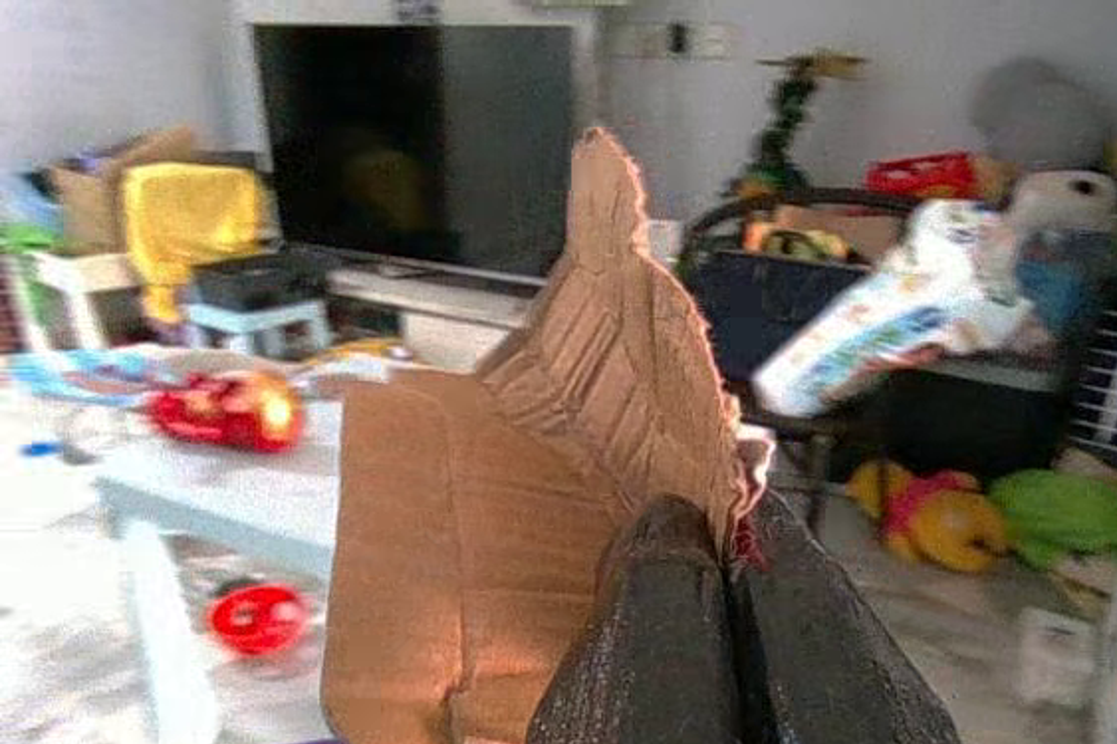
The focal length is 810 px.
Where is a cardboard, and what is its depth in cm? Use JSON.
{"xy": [491, 485], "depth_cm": 15.0}
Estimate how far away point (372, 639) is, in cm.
12.4
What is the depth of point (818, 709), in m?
0.061
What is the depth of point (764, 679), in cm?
6.4
